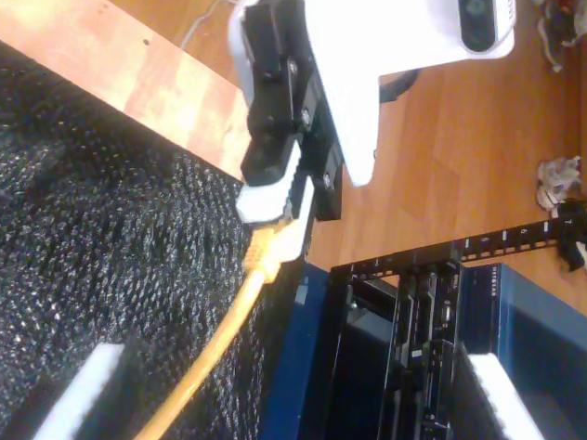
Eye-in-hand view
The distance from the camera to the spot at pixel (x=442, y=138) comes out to 2.4 m.
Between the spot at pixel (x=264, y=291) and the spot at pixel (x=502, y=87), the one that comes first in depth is the spot at pixel (x=264, y=291).
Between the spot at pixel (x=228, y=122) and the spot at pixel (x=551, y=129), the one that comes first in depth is the spot at pixel (x=228, y=122).
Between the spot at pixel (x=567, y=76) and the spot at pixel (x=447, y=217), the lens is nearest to the spot at pixel (x=447, y=217).
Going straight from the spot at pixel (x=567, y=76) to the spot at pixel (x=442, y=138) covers 1.4 m.
